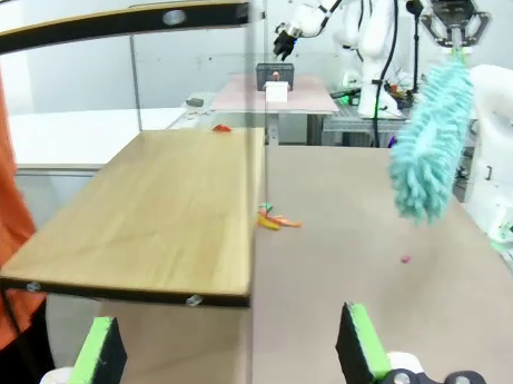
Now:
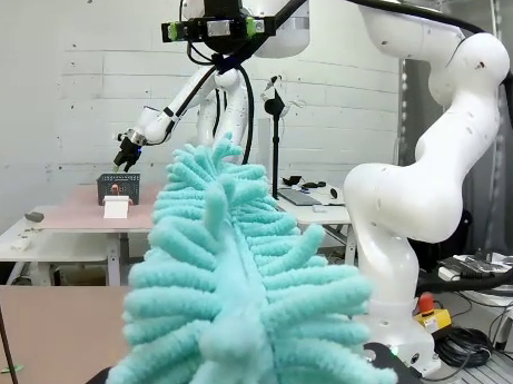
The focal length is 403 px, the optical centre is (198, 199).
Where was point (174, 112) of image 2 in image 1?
[327, 9]
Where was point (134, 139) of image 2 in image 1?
[291, 32]
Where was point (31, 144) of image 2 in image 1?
[182, 37]
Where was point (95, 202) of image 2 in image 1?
[253, 87]
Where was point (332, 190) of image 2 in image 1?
hidden
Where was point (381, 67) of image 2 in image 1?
out of view
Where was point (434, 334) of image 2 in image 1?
out of view
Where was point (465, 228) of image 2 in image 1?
out of view
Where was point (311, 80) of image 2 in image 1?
out of view
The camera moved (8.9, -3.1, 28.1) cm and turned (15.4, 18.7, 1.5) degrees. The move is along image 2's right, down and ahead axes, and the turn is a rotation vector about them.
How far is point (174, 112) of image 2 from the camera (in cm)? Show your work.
Match in image 1: (327, 9)
Lens distortion: too large to triangulate
Estimated depth ≈ 174.5 cm
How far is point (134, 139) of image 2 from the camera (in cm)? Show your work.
Match in image 1: (291, 32)
Lens distortion: too large to triangulate
Estimated depth ≈ 181.0 cm
